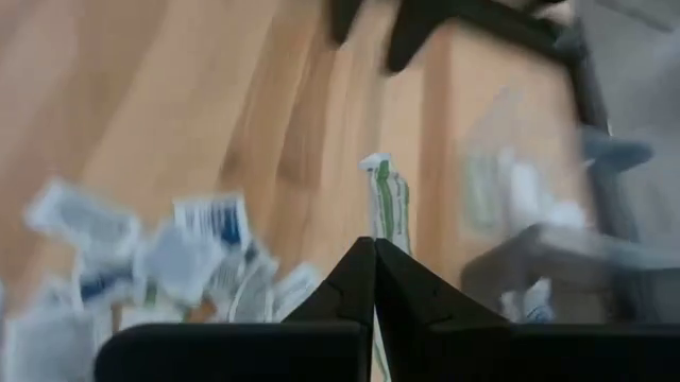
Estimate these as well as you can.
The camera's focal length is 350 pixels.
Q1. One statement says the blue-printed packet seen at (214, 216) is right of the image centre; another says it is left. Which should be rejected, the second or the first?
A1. the first

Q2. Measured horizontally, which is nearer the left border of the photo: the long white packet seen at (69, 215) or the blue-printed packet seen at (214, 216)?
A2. the long white packet

